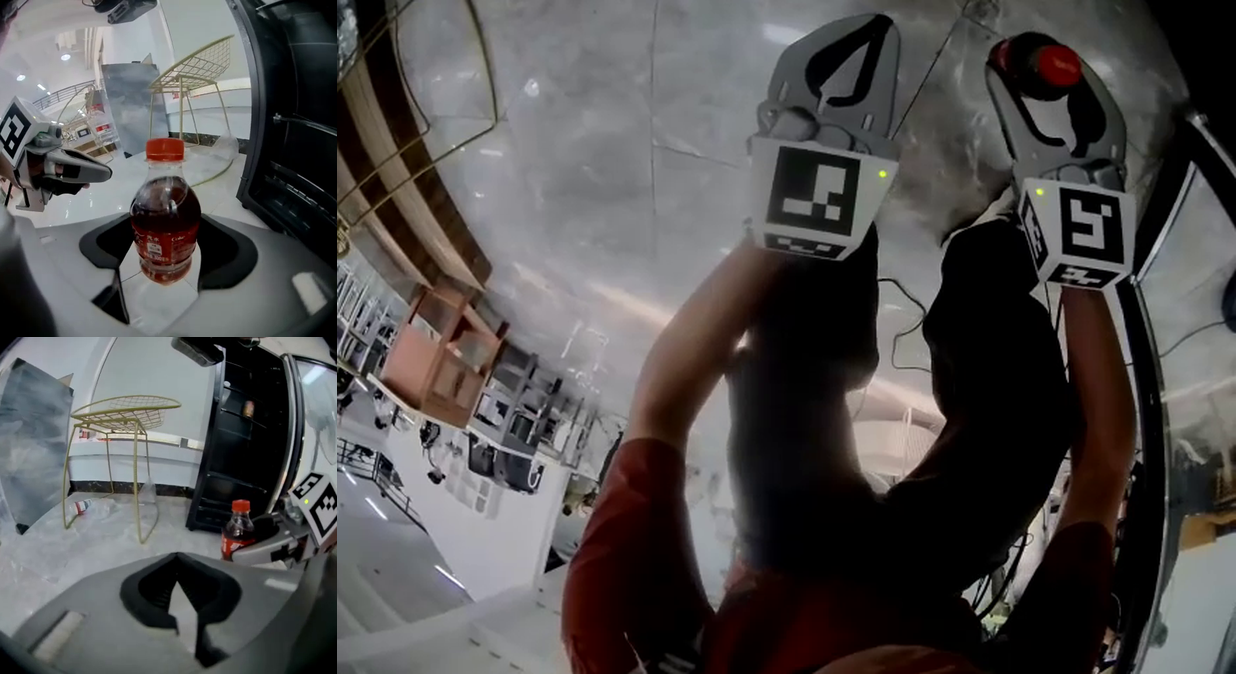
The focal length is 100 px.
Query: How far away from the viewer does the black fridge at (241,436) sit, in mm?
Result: 428
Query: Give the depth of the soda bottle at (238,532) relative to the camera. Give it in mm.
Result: 131
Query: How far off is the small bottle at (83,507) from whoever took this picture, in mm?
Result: 423
